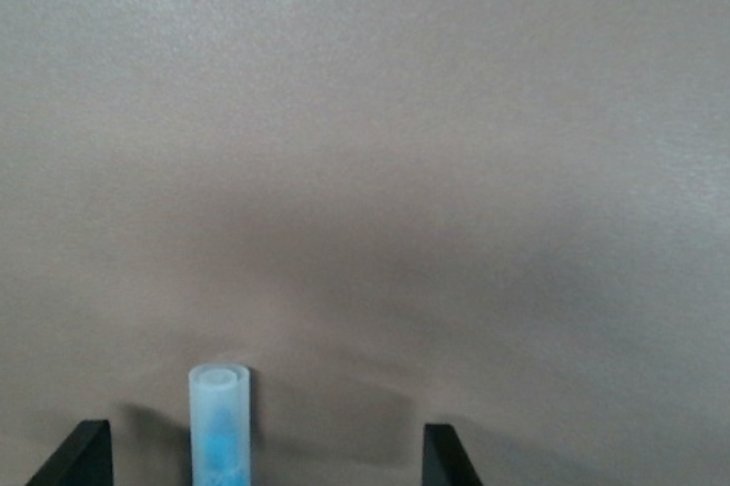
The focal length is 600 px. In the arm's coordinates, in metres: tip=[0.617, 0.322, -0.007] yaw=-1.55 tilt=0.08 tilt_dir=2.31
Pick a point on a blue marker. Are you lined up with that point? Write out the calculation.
Blue marker: at (219, 386)
Where the gripper would land: (273, 443)
Gap right in the picture ≈ -0.013 m
Gap up in the picture ≈ 0.021 m
Picture right, in the arm's axes = (cos(yaw), sin(yaw)) = (cos(-1.55), sin(-1.55)) = (0.021, -1.000)
Picture up, in the arm's axes = (-sin(yaw), cos(yaw)) = (1.000, 0.021)
Move = gap right · picture right + gap up · picture up = -0.013 · (0.021, -1.000) + 0.021 · (1.000, 0.021) = (0.021, 0.013) m
Goal = tip + move = (0.617, 0.322) + (0.021, 0.013) = (0.638, 0.335) m
Distance to move = √(0.021² + 0.013²) = 0.025 m
Lined up (within 0.02 m)? 0.025 ≥ 0.02, so no
